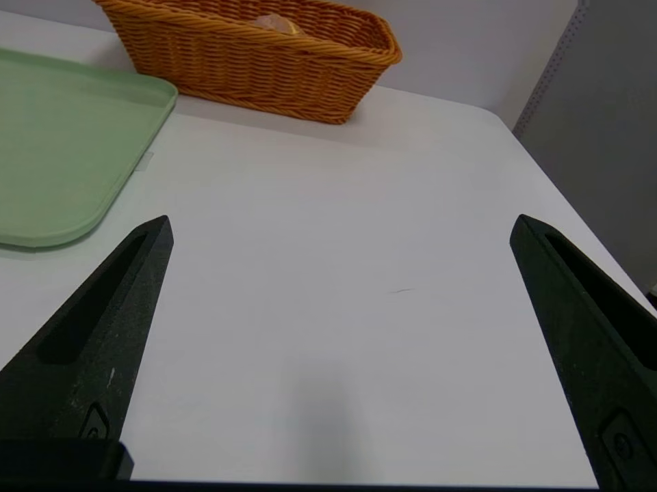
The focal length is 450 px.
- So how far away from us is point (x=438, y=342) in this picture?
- 0.26 m
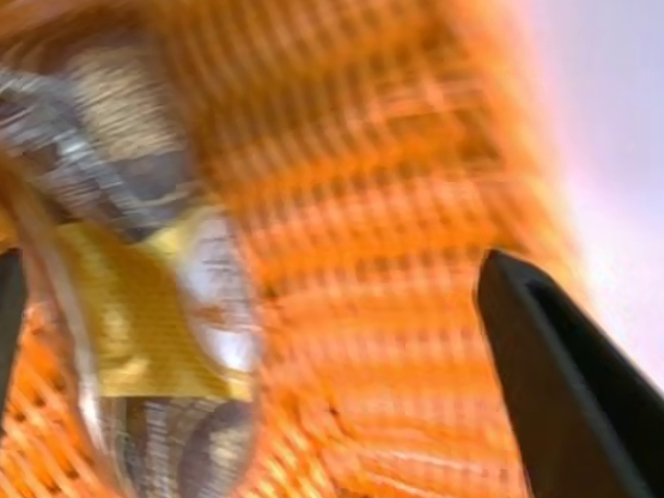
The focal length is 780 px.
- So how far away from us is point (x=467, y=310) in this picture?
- 0.19 m
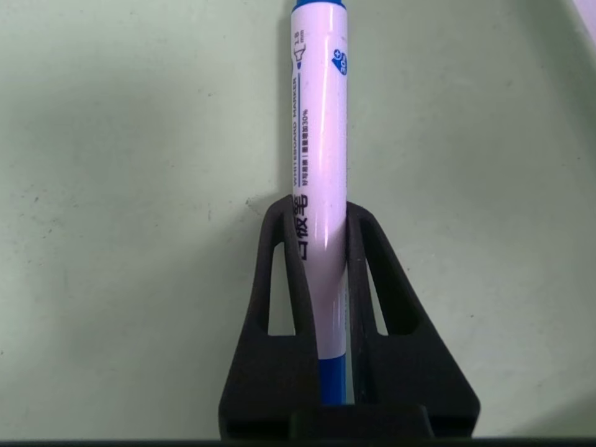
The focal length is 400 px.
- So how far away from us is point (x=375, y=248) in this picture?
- 0.11 m
